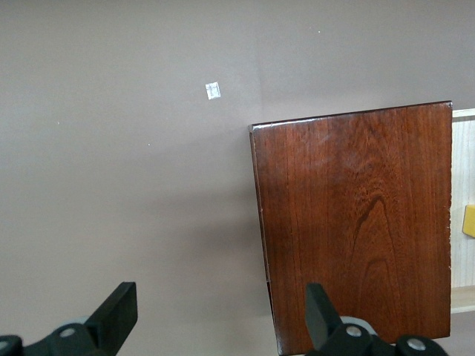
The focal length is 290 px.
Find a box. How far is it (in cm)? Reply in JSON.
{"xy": [356, 223], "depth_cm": 38.6}
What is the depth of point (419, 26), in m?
0.54
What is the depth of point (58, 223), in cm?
59.9
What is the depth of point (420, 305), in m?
0.41
